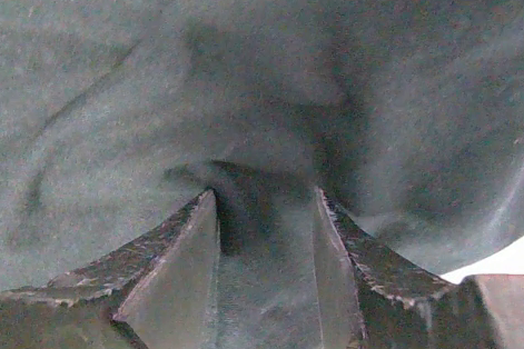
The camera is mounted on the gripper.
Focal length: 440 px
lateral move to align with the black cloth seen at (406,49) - Right 1.7 inches.
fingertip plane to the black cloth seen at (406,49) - 0.9 inches.
